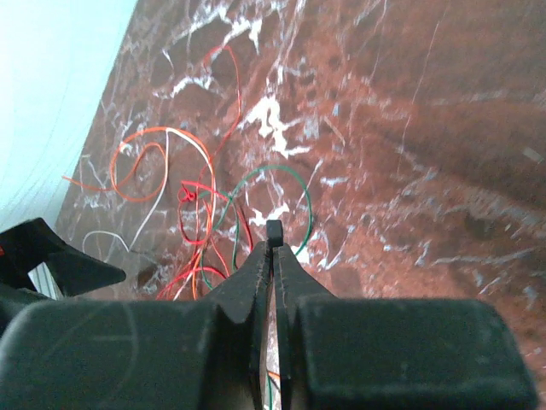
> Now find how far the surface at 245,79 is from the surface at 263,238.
6 inches
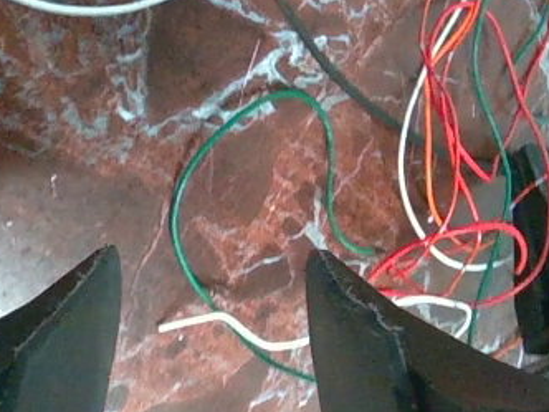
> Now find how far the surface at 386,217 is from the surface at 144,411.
5 inches
